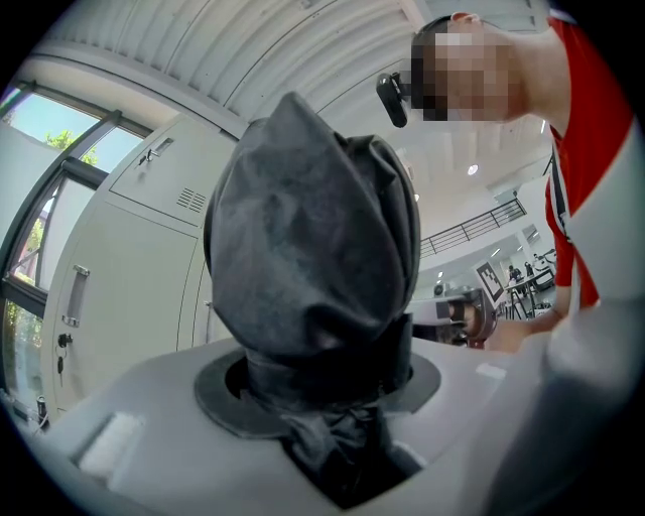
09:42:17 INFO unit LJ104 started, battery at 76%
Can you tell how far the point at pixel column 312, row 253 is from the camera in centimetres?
6
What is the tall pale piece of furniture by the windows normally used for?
It is a cabinet, normally used for storing things and locking them away.
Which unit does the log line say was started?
The log line says unit LJ104 was started.
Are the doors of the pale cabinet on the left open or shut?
The cabinet doors are shut.
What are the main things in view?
In view are a black fabric cover on a pale grey body, a pale cabinet with keys in its locks, windows, a person in a red and white top, and a railing in the background.
